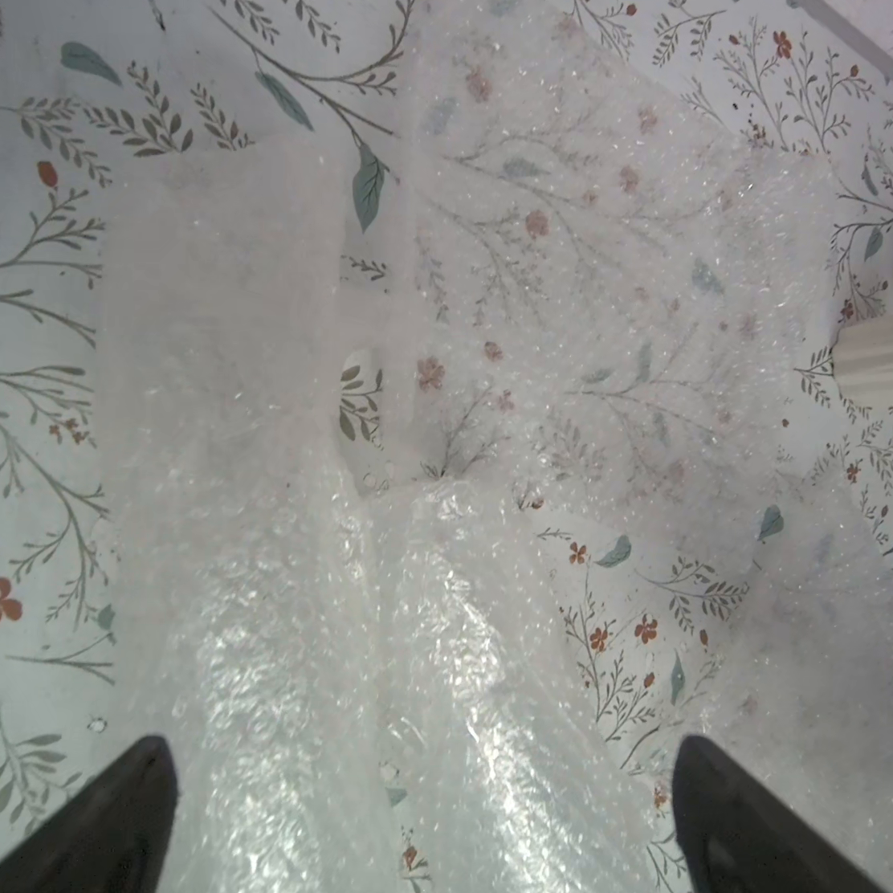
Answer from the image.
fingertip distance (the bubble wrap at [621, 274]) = 29 cm
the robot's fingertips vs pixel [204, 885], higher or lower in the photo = higher
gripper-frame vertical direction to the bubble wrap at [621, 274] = up
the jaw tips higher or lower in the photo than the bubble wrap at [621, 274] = lower
